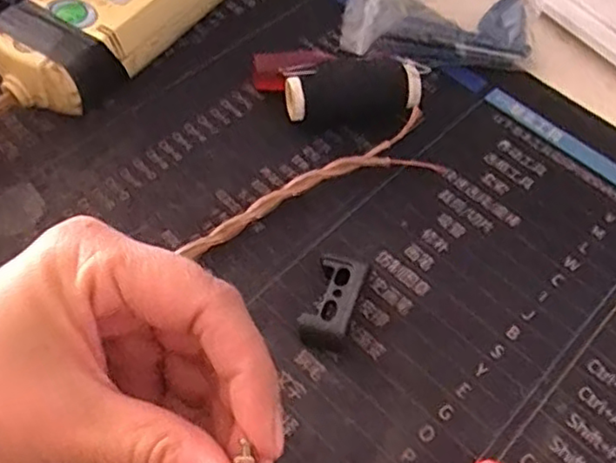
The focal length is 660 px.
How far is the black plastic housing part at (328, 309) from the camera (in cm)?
26.6
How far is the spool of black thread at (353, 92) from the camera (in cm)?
31.5
